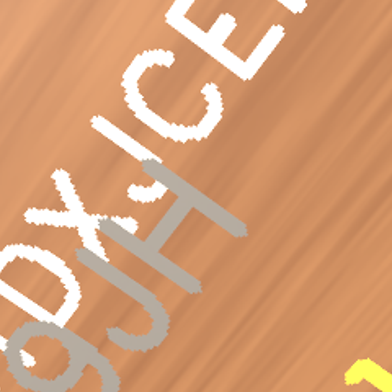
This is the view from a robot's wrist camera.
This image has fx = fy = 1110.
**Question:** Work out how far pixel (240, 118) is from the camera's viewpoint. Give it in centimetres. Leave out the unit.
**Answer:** 11.4

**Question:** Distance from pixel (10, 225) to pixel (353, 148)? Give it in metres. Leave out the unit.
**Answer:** 0.038

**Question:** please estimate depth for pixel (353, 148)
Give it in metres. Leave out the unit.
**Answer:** 0.114

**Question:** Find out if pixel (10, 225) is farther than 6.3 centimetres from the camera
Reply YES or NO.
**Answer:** YES.

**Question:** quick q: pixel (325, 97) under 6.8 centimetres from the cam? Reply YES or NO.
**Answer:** NO.

